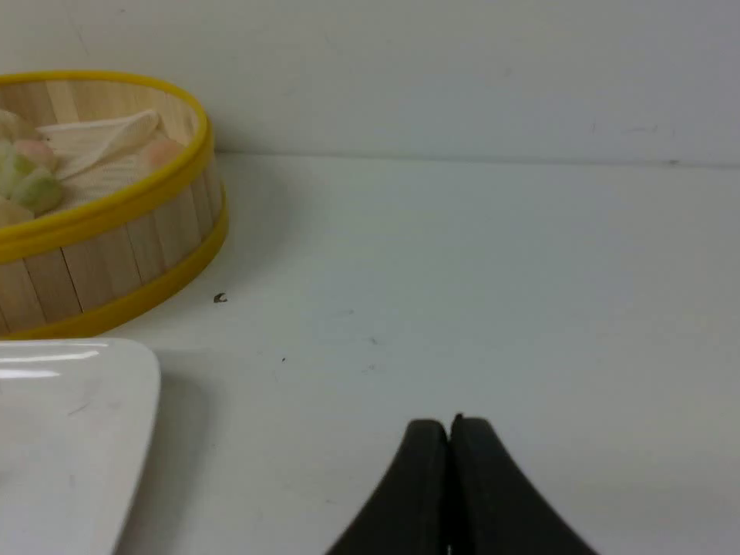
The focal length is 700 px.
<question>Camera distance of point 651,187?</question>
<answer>532 millimeters</answer>
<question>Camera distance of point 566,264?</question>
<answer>446 millimeters</answer>
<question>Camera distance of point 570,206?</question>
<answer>512 millimeters</answer>
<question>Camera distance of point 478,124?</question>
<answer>563 millimeters</answer>
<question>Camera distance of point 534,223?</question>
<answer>493 millimeters</answer>
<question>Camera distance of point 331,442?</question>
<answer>327 millimeters</answer>
